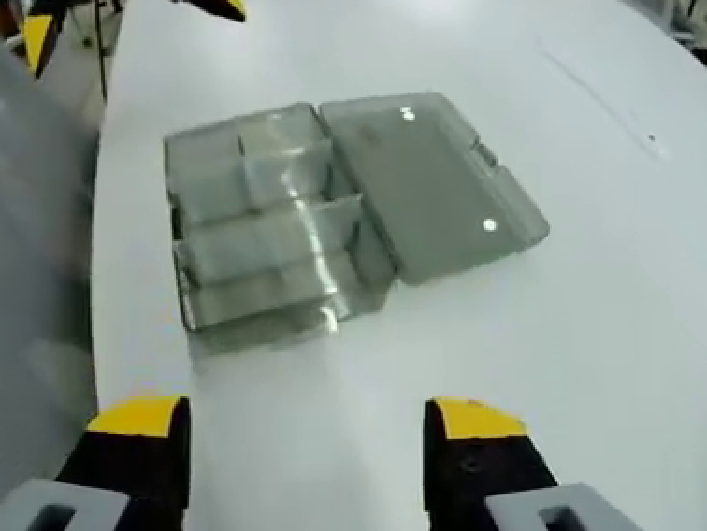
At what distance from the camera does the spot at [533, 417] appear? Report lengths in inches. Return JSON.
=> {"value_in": 8.3}
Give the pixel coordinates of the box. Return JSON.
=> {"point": [266, 232]}
